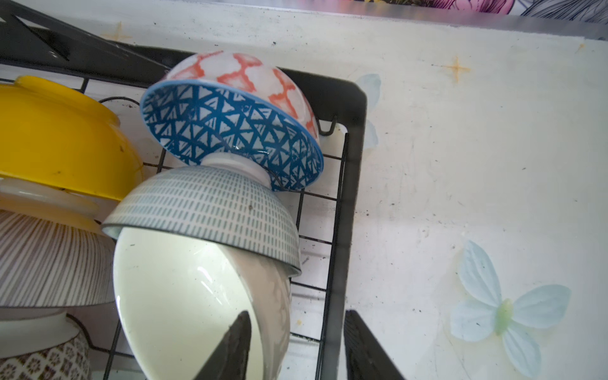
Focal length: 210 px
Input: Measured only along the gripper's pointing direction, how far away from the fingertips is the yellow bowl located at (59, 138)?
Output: 5.7 cm
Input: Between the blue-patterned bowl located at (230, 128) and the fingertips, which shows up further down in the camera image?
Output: the fingertips
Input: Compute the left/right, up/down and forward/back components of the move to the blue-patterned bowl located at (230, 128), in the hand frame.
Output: left 5.6 cm, up 5.8 cm, forward 12.8 cm
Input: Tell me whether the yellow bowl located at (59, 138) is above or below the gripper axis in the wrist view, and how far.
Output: up 6.5 cm
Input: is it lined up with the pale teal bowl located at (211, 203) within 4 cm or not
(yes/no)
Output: no
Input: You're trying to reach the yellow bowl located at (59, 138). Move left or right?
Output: left
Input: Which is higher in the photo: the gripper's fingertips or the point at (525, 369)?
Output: the gripper's fingertips
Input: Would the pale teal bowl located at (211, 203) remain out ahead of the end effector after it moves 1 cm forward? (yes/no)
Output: yes
